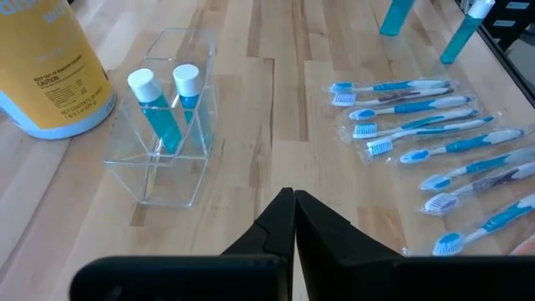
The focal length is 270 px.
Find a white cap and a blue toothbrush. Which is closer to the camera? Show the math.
White cap: pixel (186, 76), depth ~ 23.6 cm
Blue toothbrush: pixel (363, 114), depth ~ 33.5 cm
Comparison: 23.6 < 33.5
Closer to the camera: white cap
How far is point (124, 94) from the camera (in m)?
0.351
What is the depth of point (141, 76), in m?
0.231
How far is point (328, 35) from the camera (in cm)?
45.1
